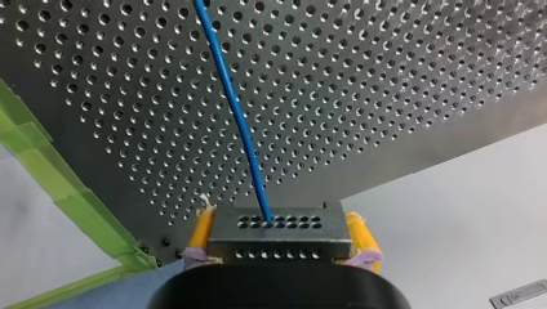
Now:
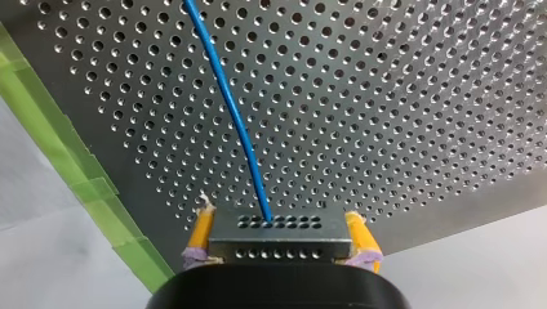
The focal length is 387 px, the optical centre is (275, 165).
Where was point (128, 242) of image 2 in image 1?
[70, 196]
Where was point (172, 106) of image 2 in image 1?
[100, 38]
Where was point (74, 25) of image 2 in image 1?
out of view
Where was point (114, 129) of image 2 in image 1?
[38, 67]
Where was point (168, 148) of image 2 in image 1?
[102, 88]
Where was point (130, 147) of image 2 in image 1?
[59, 87]
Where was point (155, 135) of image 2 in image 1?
[85, 73]
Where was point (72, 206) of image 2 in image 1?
[4, 157]
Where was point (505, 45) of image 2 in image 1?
out of view
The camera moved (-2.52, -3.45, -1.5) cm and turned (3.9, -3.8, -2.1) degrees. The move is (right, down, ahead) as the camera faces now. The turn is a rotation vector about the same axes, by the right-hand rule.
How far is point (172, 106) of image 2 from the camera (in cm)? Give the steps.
In image 1: (100, 38)
Lens distortion: small
Without the rotation = (100, 38) rotated by (-3.9, 3.8, 2.1) degrees = (137, 64)
Parallax in y = 64 - 106 = -42 px
Pixels from centre = 64 - 165 = -101 px
Depth = (focal length * move down - pixels from centre * move ahead) / parallax = (387 * (-3.45) - (-101) * (-1.5)) / (-42) = (-1335.15 - 151.5) / (-42) = -1486.65 / (-42) = 35.4 cm
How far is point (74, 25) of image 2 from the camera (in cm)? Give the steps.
In image 1: out of view, so can't triangulate
Depth: about 31.1 cm
